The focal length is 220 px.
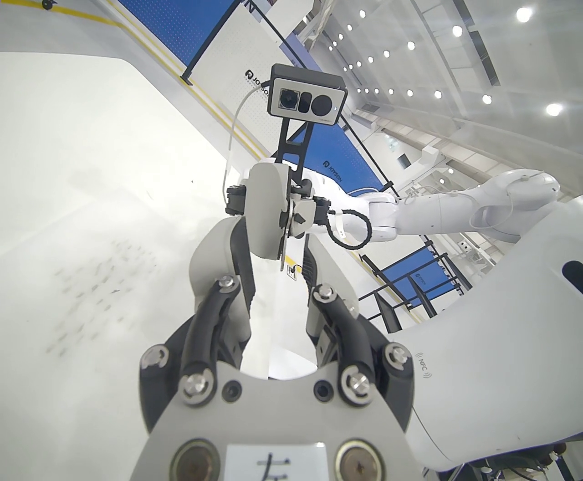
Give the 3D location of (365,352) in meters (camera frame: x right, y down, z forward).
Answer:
(0.025, 0.034, 0.066)

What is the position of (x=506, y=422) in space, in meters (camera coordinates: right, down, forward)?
(0.289, 0.235, 0.244)

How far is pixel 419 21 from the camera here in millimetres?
3890

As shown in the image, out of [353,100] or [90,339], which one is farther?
[353,100]

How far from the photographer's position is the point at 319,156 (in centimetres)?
325.3

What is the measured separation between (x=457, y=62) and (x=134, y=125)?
6202 mm

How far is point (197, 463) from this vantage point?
0.05 metres

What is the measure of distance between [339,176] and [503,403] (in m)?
3.45

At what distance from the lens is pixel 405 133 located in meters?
5.69

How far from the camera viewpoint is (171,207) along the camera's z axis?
0.37 m

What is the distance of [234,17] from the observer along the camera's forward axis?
2.37 m

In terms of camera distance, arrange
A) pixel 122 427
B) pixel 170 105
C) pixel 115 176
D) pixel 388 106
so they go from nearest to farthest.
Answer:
pixel 122 427 < pixel 115 176 < pixel 170 105 < pixel 388 106

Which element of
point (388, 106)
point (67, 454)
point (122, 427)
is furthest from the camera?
point (388, 106)

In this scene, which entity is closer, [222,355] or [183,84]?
[222,355]

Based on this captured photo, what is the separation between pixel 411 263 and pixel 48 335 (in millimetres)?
4898

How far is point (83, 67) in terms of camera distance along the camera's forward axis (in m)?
0.37

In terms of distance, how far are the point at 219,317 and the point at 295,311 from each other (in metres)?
1.93

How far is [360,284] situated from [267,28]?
3.72 meters

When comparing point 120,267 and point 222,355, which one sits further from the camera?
point 120,267

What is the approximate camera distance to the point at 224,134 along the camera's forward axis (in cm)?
281.7

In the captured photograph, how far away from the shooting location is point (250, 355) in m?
0.34

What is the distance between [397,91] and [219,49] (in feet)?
17.11

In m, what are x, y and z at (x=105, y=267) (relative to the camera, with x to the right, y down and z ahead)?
(-0.200, 0.028, 0.235)
